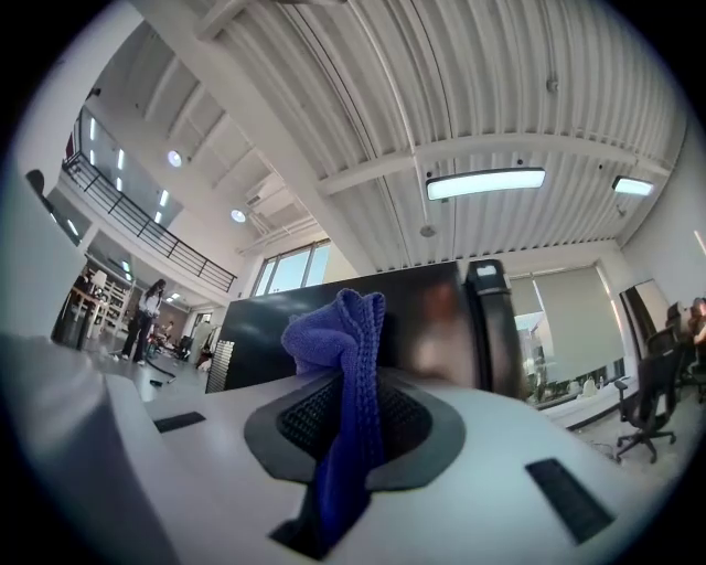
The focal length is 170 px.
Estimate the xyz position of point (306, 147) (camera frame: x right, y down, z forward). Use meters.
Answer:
(-0.514, -1.368, 1.339)

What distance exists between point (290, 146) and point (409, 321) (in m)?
1.918

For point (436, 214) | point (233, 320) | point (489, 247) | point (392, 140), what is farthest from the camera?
point (489, 247)

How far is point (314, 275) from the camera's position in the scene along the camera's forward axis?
4662 millimetres

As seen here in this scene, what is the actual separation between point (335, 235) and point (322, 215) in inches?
13.96

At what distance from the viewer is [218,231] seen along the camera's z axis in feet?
16.624

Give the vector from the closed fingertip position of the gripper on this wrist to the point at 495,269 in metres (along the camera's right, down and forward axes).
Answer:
(0.113, -0.065, 0.000)

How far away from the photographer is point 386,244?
2.530 meters

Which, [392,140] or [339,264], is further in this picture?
[339,264]

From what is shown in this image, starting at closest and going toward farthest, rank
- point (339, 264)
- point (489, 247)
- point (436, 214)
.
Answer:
point (436, 214) → point (489, 247) → point (339, 264)

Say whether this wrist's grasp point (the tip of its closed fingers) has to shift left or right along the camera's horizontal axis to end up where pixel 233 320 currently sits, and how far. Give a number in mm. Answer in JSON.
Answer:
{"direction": "left", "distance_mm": 188}

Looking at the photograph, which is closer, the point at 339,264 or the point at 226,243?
the point at 339,264

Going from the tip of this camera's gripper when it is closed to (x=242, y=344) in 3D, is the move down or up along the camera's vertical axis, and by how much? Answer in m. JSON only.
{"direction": "down", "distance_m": 0.025}

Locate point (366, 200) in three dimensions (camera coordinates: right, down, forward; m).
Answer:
(0.106, -1.011, 1.861)

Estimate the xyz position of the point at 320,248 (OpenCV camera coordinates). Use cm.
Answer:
(-119.6, -115.6, 518.6)

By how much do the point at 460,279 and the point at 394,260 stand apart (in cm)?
285.6

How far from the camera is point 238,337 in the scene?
0.645 feet

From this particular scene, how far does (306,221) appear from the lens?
15.802ft

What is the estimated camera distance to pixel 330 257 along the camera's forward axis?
4.116 meters

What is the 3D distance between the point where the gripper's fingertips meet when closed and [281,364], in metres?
0.081

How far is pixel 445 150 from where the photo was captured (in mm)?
1154

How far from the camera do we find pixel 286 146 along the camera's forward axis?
124.1cm

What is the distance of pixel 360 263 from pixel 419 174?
5.316 feet

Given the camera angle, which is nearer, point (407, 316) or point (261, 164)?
point (407, 316)

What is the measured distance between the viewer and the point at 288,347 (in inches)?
4.22

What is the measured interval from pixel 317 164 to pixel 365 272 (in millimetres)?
1838

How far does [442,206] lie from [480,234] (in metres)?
0.850
